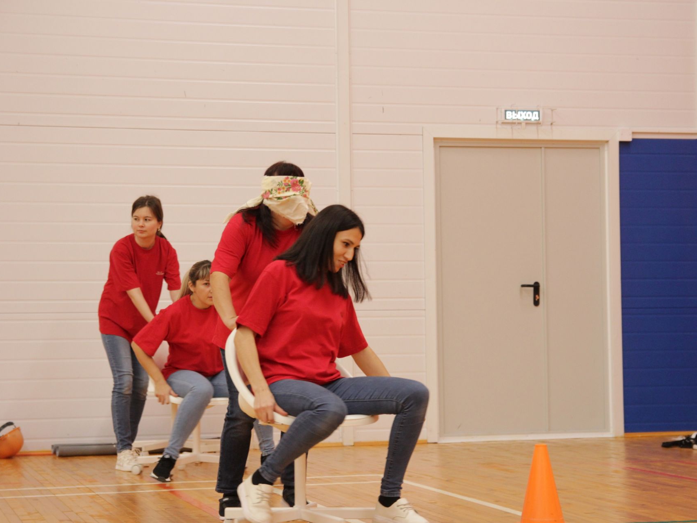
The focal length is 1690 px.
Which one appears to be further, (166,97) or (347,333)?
(166,97)

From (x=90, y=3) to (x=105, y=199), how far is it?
137cm

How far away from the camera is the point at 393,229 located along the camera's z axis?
40.4 feet

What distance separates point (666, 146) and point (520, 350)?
2.00 m

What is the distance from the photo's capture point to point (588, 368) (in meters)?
12.8

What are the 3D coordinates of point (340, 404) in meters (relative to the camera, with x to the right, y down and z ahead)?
(-0.02, 0.46, 5.43)

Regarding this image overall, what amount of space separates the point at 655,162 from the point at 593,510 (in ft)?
21.6

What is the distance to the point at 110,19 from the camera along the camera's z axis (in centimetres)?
1180

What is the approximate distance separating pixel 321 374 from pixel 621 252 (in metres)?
7.47

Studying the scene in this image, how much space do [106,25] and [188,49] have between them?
1.95ft

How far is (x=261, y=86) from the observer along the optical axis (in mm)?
12115

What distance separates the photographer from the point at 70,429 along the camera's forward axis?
11415mm

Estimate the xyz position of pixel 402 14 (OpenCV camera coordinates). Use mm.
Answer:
(397, -1820, 12474)

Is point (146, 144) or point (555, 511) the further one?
point (146, 144)

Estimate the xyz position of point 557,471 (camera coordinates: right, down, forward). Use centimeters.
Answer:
(114, 115, 926)

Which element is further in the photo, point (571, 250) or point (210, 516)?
point (571, 250)

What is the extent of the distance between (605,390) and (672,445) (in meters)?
1.40

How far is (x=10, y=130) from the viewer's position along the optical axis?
37.6ft

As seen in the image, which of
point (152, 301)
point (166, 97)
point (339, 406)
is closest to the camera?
point (339, 406)

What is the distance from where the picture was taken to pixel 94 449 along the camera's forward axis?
10.8 m

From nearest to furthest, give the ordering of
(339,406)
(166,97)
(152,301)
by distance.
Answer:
(339,406), (152,301), (166,97)

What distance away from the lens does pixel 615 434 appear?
12670mm

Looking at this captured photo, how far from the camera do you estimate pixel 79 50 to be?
38.4 feet
